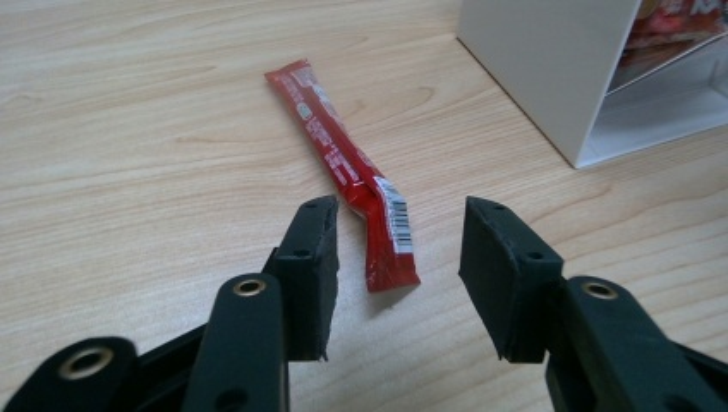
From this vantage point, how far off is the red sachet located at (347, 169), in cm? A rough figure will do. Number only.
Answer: 16
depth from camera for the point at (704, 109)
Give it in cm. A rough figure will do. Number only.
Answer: 21
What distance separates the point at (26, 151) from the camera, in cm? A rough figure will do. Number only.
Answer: 18
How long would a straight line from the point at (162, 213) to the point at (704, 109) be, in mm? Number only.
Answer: 289
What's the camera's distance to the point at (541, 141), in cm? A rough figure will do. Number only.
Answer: 19
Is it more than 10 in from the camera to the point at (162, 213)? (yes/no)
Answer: no
